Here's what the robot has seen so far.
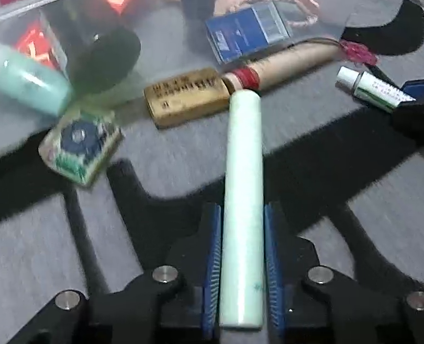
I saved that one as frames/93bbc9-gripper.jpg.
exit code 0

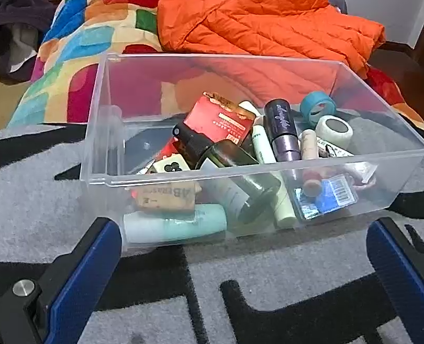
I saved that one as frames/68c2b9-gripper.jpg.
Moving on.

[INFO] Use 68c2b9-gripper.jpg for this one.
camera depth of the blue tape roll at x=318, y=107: 33.3 cm
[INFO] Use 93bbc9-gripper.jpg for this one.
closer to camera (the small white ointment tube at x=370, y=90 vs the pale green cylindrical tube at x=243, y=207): the pale green cylindrical tube
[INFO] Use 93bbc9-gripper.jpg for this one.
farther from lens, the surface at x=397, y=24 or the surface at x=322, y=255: the surface at x=397, y=24
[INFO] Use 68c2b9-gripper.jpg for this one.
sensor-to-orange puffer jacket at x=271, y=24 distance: 59.0 cm
